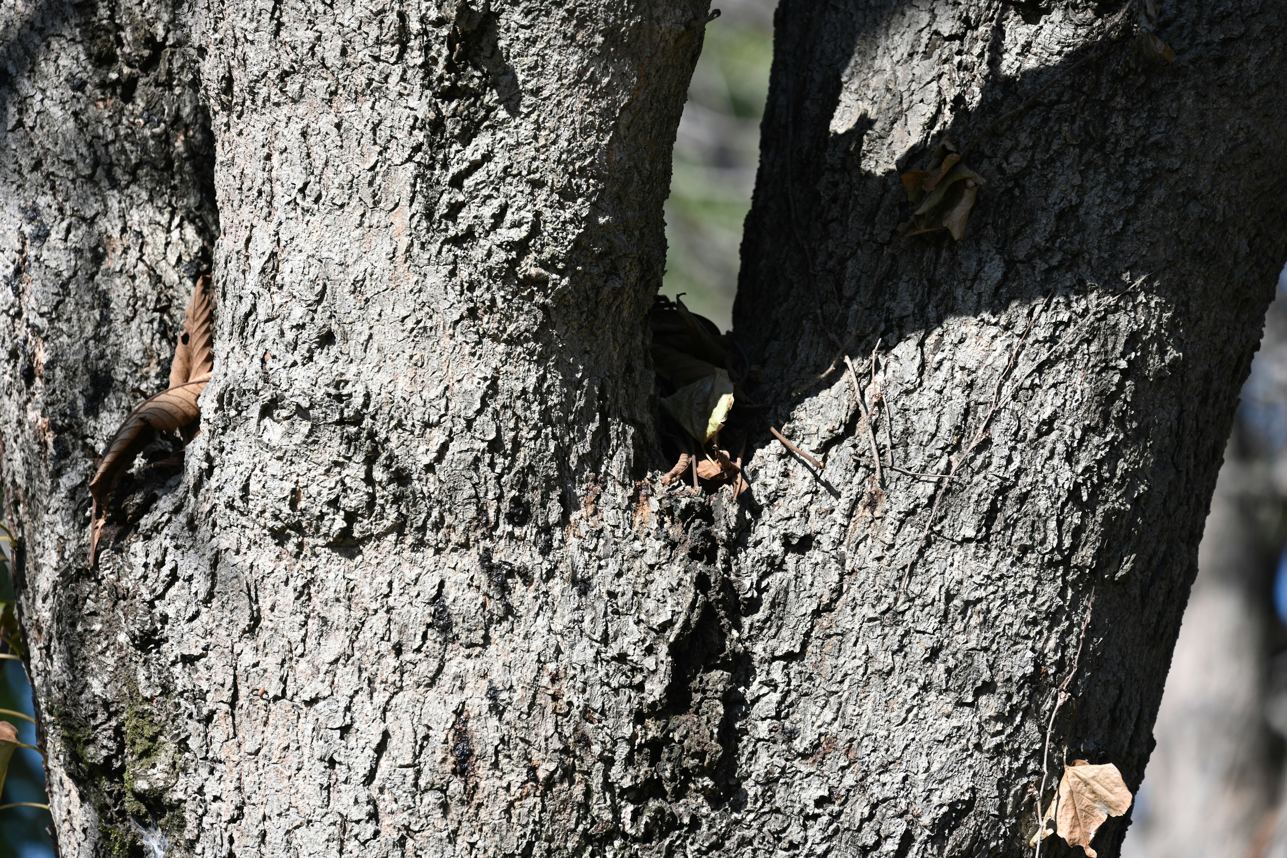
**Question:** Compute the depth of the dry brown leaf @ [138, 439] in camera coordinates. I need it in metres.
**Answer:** 0.601

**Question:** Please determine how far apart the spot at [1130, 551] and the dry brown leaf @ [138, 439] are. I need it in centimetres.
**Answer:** 44.0

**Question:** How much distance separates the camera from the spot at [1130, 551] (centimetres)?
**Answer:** 58.6

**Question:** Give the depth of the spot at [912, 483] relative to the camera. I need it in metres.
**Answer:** 0.576

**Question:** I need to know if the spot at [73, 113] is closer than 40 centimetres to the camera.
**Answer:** No.

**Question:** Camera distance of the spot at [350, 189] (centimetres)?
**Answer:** 55.2

